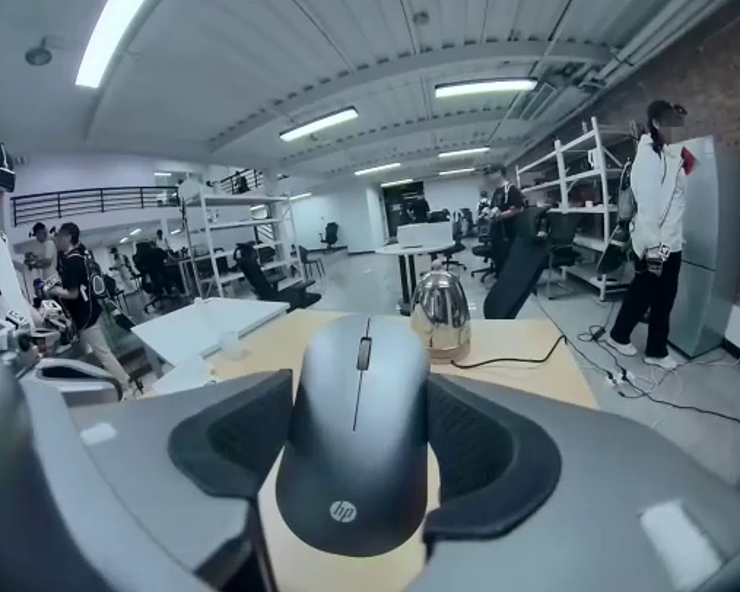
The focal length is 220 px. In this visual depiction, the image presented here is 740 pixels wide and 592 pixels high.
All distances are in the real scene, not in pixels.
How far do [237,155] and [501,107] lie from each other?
4.868 m

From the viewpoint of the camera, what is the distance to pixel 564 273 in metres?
2.756

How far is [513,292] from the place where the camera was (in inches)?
33.68

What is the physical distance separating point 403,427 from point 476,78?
143.81 inches

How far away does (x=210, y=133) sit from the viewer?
7.516 ft

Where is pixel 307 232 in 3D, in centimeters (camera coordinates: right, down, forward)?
(-168.5, -168.5, 561.1)

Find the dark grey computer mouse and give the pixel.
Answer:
[358,462]

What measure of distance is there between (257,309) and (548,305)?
9.282 ft

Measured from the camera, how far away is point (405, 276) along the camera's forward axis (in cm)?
266.8

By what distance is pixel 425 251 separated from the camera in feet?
7.354

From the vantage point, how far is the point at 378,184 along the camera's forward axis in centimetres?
502.8

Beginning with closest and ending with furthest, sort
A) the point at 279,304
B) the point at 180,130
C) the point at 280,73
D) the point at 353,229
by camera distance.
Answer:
the point at 279,304, the point at 280,73, the point at 180,130, the point at 353,229

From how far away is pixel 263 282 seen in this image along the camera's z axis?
1.813 meters

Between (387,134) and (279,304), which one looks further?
(387,134)

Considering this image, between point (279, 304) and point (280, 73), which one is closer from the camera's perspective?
point (279, 304)

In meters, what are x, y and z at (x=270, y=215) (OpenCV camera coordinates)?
(-2.072, -1.656, 4.143)

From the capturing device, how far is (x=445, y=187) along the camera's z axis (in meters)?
4.827

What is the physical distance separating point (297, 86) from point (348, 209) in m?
3.243
